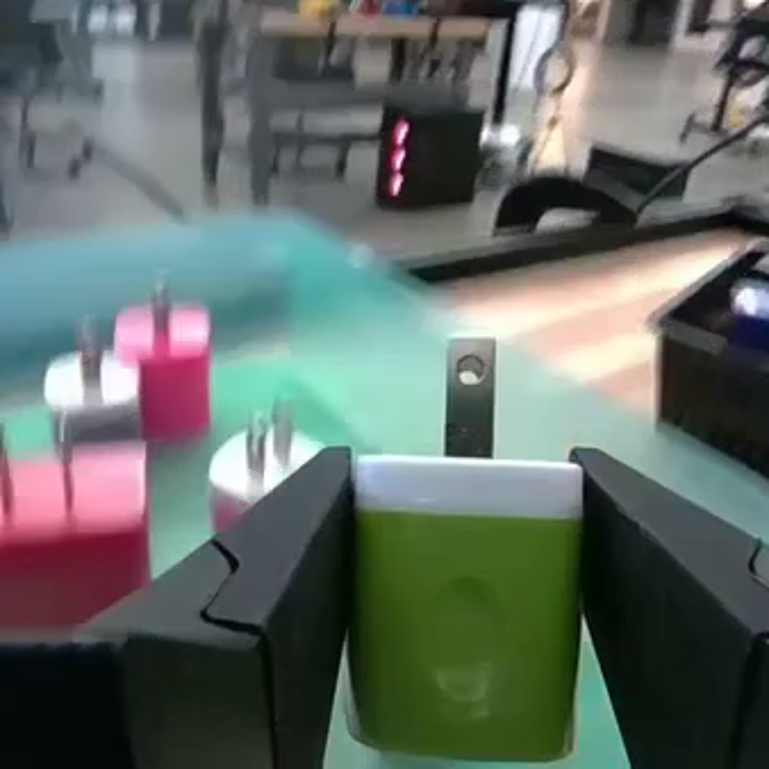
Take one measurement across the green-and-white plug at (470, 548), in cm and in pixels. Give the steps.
Real span ≈ 2.6 cm
Endpoints: (358, 545), (579, 551)
Span in pixels = √((579 − 358)² + (551 − 545)²) = 221 px
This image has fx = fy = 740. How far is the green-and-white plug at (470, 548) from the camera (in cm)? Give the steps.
Distance from the camera = focal length × real span ÷ span in pixels = 740 × 2.6 ÷ 221 = 8.7 cm
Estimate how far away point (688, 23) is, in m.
4.764
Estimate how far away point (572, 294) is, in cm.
45.9
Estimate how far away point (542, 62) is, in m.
4.008
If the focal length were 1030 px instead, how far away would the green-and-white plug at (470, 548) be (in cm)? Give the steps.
Distance from the camera = focal length × real span ÷ span in pixels = 1030 × 2.6 ÷ 221 = 12.1 cm
